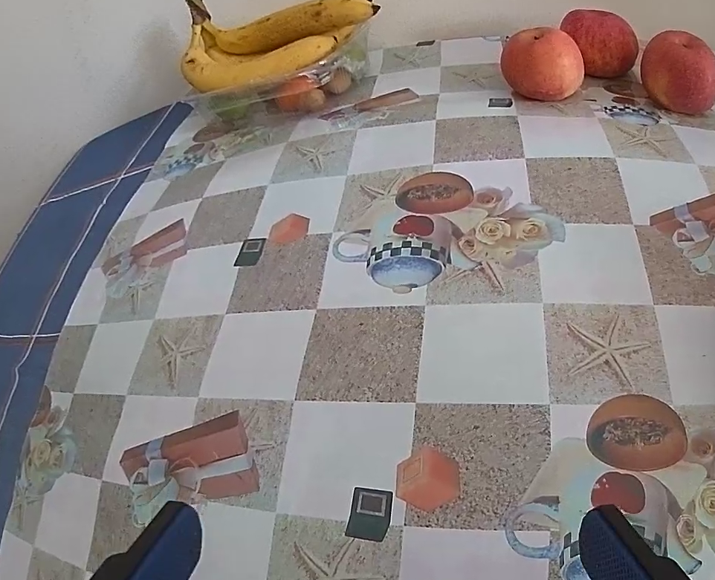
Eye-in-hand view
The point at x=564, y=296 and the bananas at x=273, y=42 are 0.369m apart.
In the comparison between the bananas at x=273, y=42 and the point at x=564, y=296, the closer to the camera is the point at x=564, y=296.
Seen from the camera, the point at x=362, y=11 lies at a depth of 0.367m.
